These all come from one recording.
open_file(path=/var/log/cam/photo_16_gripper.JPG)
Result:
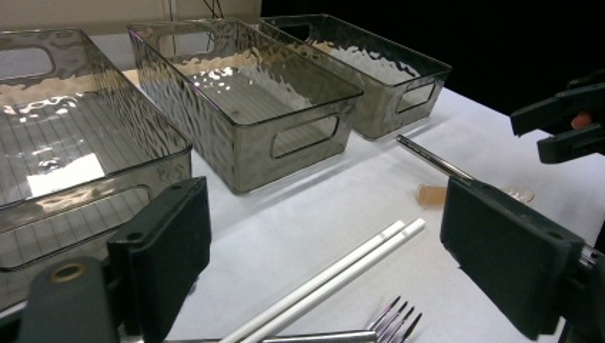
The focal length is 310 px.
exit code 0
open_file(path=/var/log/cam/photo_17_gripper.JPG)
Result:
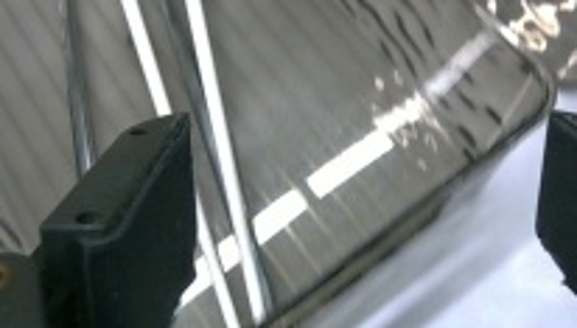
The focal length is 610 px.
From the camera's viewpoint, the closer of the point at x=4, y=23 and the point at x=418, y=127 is the point at x=418, y=127.
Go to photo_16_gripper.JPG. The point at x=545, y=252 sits 2.3 inches from the camera.
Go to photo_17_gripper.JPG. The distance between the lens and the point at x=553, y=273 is 8.1 inches.
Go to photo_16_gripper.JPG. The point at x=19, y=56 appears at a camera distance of 12.6 inches.
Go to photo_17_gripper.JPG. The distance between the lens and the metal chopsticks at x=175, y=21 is 9.7 inches.
